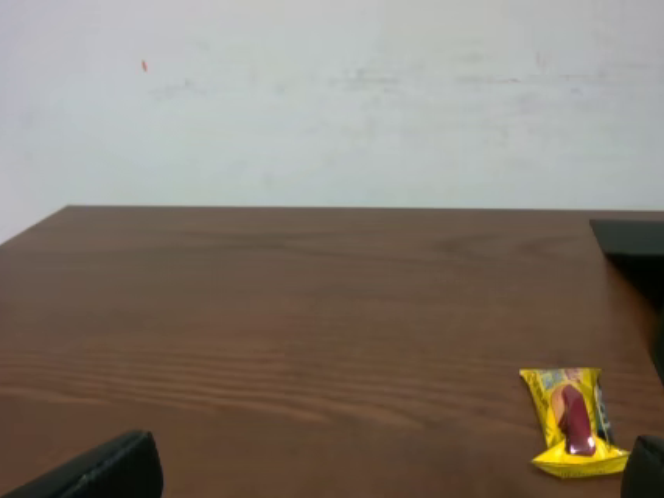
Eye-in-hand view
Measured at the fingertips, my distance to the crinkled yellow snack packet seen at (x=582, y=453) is 21.3 cm.
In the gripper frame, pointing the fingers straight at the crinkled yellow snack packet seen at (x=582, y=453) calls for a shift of 10.5 cm to the right and 13.1 cm down.
